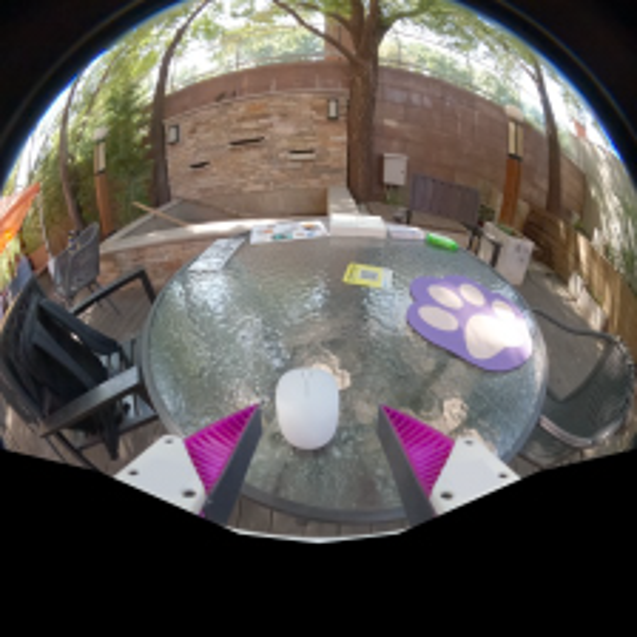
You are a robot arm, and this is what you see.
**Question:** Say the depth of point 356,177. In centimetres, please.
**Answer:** 276.5 centimetres

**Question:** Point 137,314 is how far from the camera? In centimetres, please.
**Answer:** 160.5 centimetres

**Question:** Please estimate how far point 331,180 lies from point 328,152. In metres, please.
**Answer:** 0.401 metres

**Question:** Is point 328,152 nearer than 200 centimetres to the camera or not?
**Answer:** no

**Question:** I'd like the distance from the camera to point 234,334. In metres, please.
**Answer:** 0.345 metres

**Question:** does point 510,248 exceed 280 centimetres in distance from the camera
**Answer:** no

